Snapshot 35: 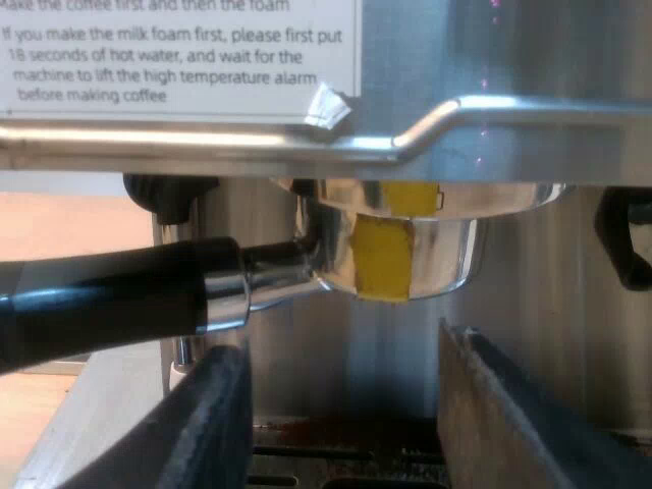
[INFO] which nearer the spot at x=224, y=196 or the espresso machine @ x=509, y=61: The espresso machine @ x=509, y=61
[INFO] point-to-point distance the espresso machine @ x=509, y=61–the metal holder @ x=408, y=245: 0.064 m
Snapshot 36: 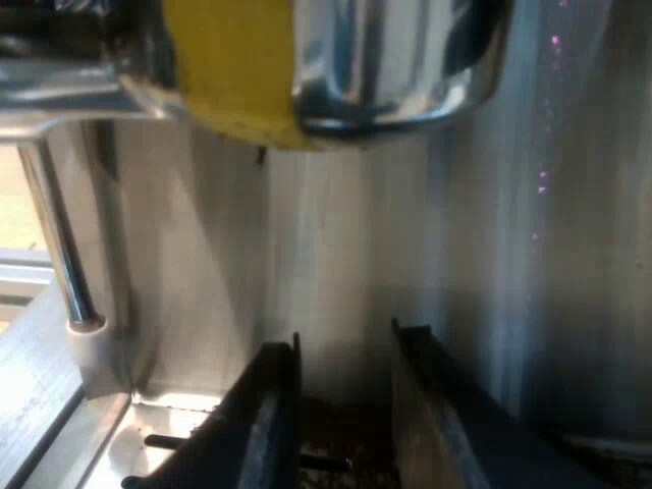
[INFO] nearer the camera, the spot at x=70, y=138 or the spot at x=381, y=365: The spot at x=70, y=138
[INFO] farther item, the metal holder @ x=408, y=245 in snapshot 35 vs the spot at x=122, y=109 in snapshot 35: The metal holder @ x=408, y=245 in snapshot 35
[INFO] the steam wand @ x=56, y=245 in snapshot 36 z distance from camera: 0.188 m
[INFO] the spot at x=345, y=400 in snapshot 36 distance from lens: 0.213 m
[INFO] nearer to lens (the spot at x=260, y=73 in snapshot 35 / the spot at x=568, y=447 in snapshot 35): The spot at x=568, y=447 in snapshot 35
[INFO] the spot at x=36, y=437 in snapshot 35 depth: 0.364 m
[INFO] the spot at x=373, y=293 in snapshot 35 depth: 0.181 m
